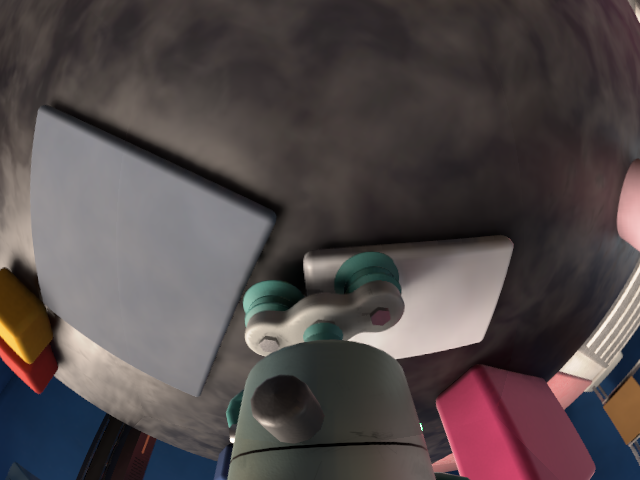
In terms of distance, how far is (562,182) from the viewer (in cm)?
11.5

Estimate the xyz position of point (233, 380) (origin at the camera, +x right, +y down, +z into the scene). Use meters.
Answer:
(-0.068, 0.111, 0.176)

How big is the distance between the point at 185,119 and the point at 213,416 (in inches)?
10.31

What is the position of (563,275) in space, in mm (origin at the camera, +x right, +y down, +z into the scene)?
(202, 29, 147)

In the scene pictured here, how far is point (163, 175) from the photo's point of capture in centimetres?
10.2

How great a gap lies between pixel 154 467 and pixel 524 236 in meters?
2.154

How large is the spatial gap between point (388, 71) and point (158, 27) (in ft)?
0.378

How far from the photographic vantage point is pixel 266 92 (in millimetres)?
99

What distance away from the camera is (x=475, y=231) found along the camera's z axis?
5.06 inches

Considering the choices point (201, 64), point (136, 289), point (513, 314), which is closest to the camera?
point (201, 64)

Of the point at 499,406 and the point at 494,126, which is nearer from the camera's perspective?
the point at 494,126

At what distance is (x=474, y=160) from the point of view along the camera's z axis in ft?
0.368

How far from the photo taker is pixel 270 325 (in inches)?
3.96

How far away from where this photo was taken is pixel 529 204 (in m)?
0.122

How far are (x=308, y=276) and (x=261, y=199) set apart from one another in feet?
0.140

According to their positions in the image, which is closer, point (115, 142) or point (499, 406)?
point (115, 142)

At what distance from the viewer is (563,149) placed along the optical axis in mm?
106

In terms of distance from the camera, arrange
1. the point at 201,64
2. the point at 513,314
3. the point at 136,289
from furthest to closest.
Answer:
1. the point at 513,314
2. the point at 136,289
3. the point at 201,64

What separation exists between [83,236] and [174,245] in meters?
0.072

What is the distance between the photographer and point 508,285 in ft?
0.478

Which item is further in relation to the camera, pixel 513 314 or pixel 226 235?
pixel 513 314

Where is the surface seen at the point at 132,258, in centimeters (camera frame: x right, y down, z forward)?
(-10.5, 1.0, 11.9)

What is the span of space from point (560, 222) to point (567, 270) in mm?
55
